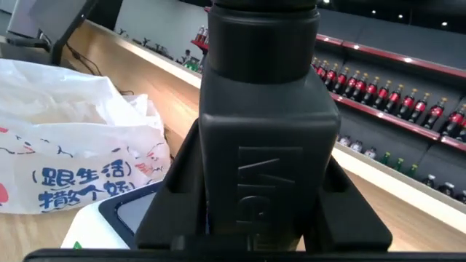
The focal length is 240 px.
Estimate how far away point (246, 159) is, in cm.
6.6
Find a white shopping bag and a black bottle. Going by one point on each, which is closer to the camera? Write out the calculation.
White shopping bag: pixel (84, 151), depth ≈ 27.2 cm
Black bottle: pixel (382, 94), depth ≈ 164.6 cm
Compare the depths: 27.2 < 164.6
Closer: white shopping bag
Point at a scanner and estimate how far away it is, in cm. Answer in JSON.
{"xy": [256, 190], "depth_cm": 7.3}
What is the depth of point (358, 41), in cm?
189.5
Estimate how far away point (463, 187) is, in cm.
143.7
